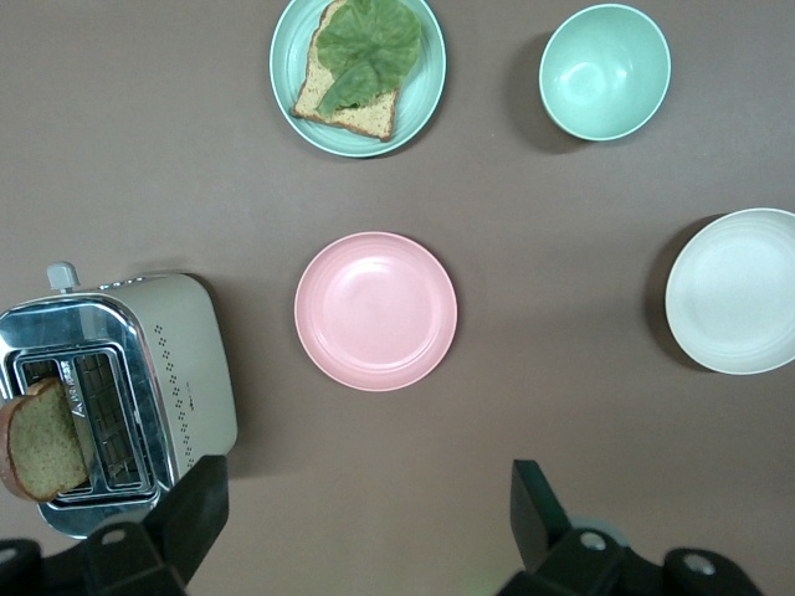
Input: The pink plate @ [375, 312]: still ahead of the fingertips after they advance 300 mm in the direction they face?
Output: Yep.
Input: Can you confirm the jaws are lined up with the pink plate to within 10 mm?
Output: Nope.
